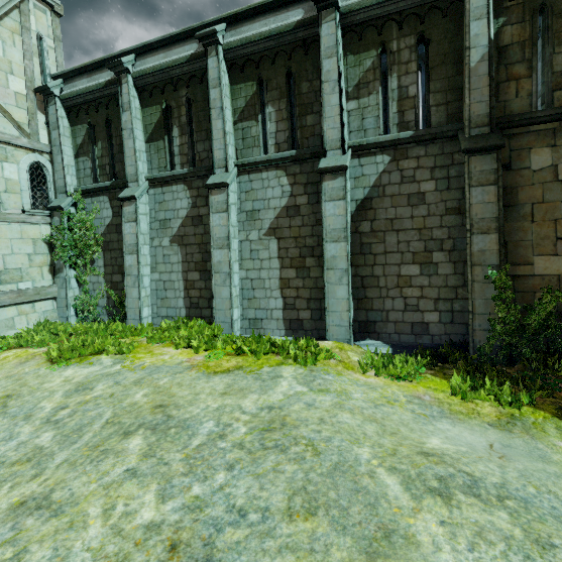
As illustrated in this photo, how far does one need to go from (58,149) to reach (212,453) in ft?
45.9

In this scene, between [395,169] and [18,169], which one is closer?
[395,169]

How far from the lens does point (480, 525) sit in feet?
9.53

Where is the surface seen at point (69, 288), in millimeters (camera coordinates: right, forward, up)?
(-8322, 13074, -254)

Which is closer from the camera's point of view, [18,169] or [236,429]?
[236,429]

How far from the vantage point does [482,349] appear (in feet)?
24.2

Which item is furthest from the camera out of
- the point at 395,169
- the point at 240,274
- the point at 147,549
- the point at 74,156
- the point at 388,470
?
the point at 74,156

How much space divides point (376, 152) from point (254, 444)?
7.93m

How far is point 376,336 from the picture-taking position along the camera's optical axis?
355 inches

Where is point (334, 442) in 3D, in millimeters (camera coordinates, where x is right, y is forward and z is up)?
(707, 4244, -2096)

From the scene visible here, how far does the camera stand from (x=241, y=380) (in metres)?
6.43

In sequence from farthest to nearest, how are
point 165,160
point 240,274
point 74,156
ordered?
point 74,156 → point 165,160 → point 240,274

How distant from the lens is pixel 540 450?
4398mm

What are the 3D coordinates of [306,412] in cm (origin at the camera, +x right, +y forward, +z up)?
(41, 510, -204)

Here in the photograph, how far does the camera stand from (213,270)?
10.4m

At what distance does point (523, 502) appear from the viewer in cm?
325

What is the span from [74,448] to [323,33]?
10832 millimetres

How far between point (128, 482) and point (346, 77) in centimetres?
1029

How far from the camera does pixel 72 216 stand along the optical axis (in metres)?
13.0

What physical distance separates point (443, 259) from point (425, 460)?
5800mm

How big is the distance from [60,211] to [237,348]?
1010cm

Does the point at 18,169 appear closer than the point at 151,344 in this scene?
No

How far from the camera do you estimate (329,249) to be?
8948mm
